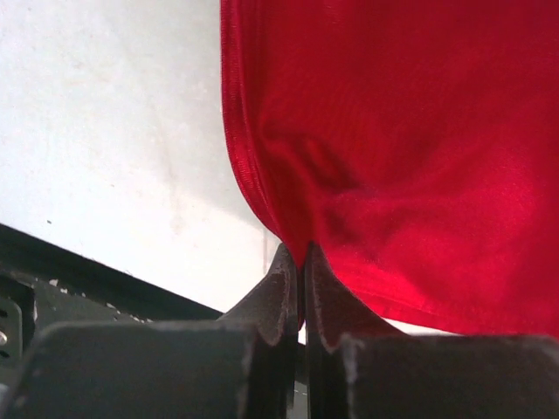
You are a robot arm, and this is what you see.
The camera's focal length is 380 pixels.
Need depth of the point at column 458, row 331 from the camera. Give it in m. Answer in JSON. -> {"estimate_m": 0.16}
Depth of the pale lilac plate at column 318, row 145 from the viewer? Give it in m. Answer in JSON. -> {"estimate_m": null}
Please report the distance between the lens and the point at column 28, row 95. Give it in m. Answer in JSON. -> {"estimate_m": 0.14}
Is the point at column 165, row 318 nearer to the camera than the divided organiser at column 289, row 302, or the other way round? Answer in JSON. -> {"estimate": null}
